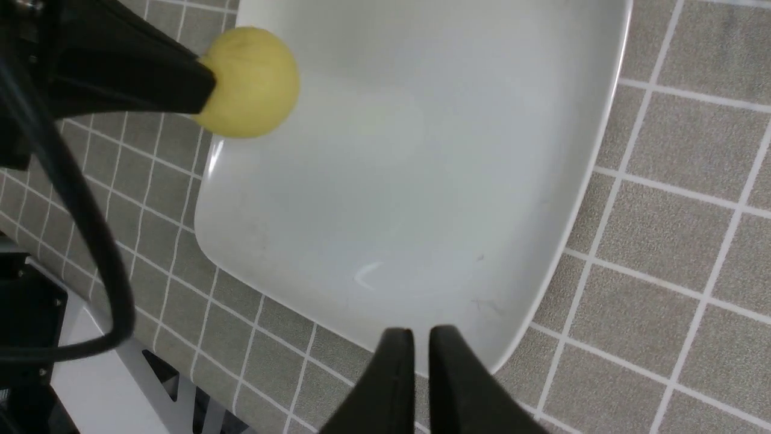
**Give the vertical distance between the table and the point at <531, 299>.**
~2.2 centimeters

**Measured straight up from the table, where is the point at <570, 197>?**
~1.6 centimeters

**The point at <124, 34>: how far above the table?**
~13.8 centimeters

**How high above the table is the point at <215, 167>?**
~1.9 centimeters

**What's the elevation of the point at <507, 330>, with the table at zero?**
~2.1 centimeters

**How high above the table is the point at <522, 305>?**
~2.0 centimeters

